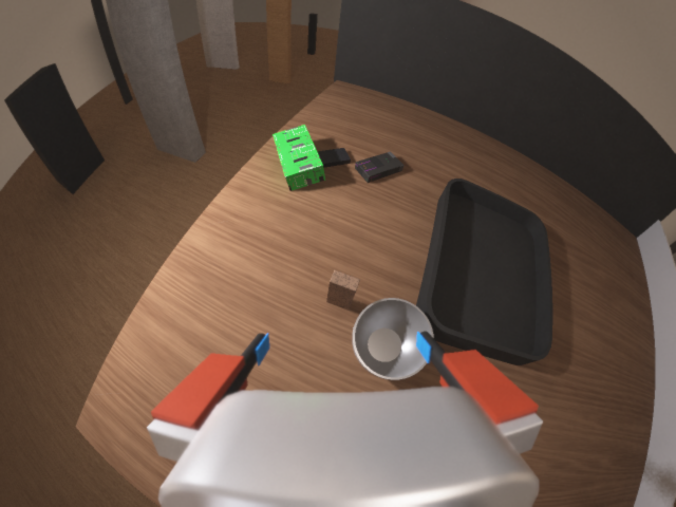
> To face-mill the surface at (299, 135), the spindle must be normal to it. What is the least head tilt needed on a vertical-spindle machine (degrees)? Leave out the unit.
10
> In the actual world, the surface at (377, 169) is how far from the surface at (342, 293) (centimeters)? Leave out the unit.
30
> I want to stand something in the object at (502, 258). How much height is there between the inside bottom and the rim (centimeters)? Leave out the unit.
4
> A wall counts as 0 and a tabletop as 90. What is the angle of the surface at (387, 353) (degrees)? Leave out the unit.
90
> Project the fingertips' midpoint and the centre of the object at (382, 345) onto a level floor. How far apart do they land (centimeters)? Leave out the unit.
10
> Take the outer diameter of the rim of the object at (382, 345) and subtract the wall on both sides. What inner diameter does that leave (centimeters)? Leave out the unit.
11
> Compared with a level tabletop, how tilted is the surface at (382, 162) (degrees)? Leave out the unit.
0
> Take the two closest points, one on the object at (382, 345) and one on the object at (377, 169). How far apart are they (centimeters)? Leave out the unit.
27
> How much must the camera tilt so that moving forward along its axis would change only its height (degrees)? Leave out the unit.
30
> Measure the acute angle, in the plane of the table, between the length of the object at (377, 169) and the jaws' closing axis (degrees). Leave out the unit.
30
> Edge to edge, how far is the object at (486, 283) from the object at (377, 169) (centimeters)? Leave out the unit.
10
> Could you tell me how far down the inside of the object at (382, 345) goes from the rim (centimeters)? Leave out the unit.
5
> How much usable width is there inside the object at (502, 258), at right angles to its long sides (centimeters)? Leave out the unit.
25
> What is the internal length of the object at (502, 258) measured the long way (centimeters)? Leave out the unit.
32
